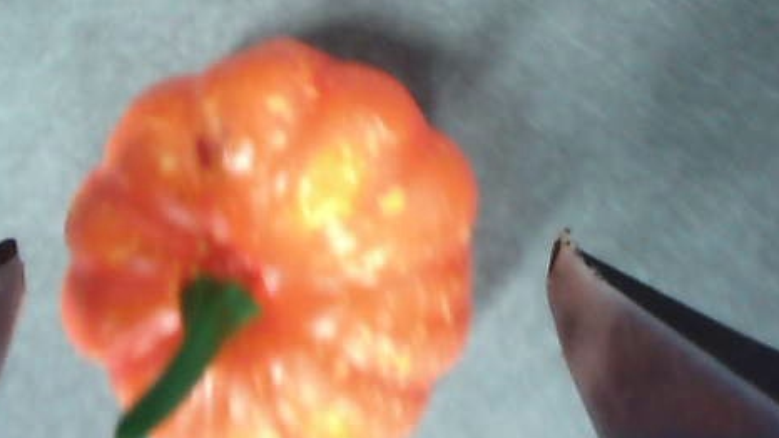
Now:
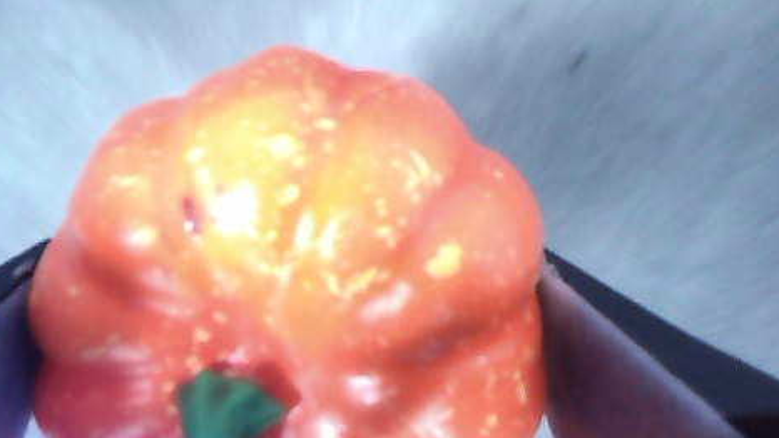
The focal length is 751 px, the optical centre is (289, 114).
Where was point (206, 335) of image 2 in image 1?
moved
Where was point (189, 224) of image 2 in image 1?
moved
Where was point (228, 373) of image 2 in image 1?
moved
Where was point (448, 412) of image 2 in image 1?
moved
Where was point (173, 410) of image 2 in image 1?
moved
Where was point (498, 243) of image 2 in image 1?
moved
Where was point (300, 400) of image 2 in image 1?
moved
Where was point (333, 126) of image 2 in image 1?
moved
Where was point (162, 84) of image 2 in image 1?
out of view
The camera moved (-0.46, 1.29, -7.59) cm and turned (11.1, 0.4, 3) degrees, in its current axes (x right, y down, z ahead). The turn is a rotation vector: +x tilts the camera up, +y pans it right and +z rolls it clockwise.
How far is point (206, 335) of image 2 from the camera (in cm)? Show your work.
Same point in image 1: it moved, so can't triangulate
Estimated depth ≈ 9.2 cm
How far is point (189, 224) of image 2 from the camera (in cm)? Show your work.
Same point in image 1: it moved, so can't triangulate
Estimated depth ≈ 9.0 cm
